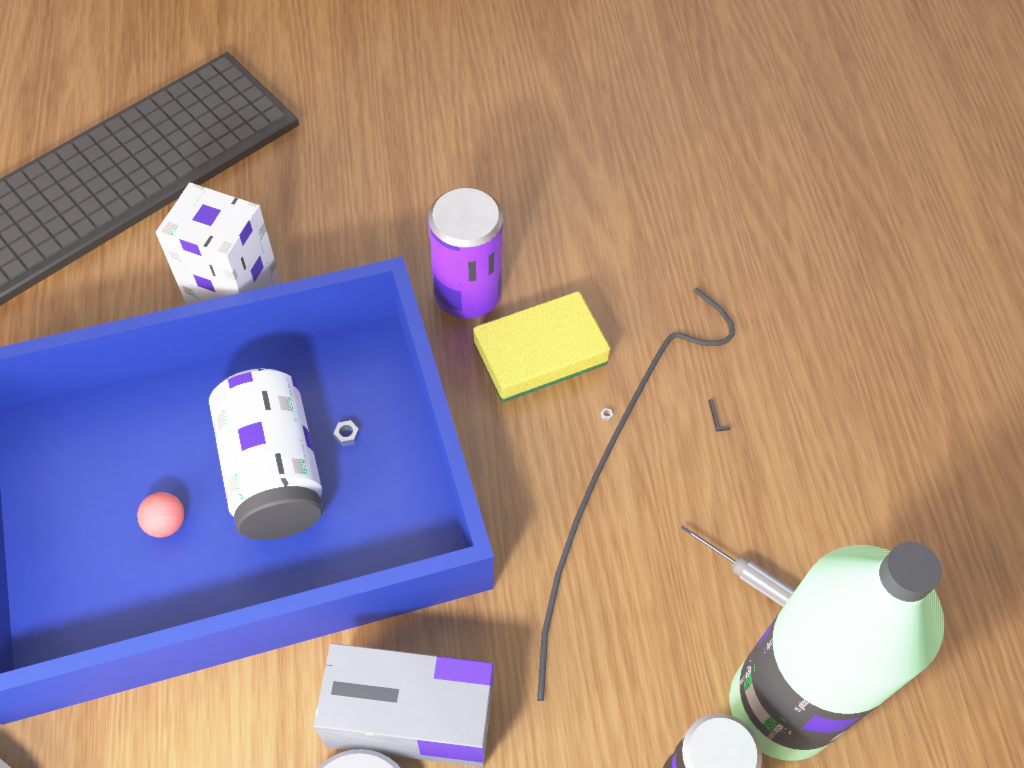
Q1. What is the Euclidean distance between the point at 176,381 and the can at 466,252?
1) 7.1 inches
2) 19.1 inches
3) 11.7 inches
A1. 3)

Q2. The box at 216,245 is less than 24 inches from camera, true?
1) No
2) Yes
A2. 1)

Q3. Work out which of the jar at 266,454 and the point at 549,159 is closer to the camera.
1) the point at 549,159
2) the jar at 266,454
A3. 2)

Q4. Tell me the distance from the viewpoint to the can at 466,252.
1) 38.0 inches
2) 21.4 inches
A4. 1)

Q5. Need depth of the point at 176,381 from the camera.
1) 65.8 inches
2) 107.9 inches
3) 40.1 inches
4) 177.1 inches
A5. 3)

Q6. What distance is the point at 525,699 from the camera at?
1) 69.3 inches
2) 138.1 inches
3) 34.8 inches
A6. 3)

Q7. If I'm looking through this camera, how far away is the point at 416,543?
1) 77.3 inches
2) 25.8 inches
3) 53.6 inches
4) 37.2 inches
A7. 4)

